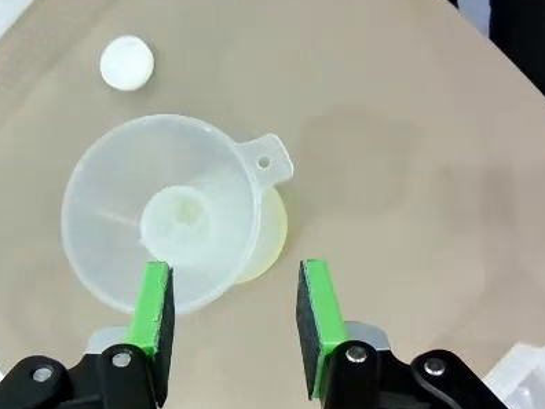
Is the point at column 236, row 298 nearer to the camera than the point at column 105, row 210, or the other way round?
The point at column 105, row 210.
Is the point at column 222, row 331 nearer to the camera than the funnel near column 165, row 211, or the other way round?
The funnel near column 165, row 211.
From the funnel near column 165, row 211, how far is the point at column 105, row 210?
39 mm.
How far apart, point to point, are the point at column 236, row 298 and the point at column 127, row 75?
238 mm.
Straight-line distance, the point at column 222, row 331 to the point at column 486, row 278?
246 mm.
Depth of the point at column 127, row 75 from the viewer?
460 mm.
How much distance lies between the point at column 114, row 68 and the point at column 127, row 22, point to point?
54 mm.
